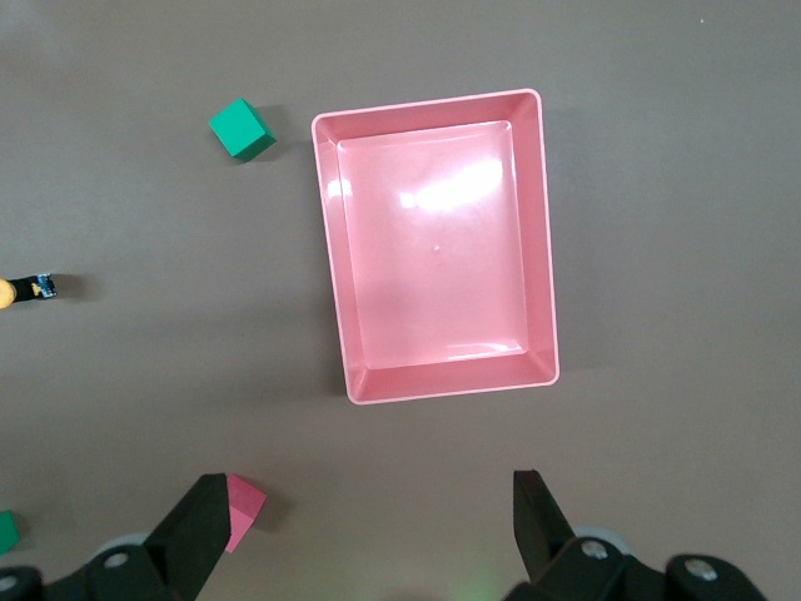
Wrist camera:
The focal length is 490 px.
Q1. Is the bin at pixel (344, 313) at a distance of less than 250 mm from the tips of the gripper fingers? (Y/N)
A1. N.

